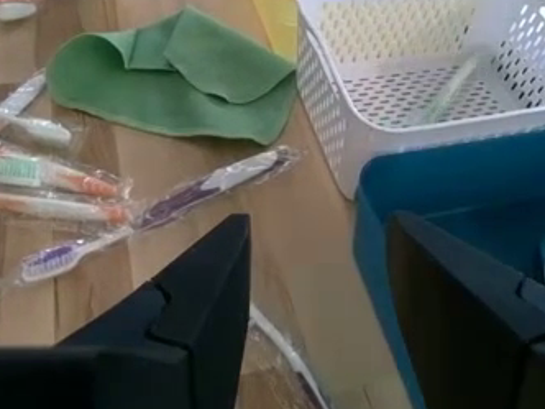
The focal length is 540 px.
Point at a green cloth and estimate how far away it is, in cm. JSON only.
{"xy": [176, 76], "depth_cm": 41.1}
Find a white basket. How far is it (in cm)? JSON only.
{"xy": [394, 25], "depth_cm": 42.3}
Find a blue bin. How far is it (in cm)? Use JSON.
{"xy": [512, 189], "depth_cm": 35.8}
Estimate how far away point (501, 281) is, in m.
0.073
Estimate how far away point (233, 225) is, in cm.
9.7
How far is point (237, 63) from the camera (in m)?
0.419
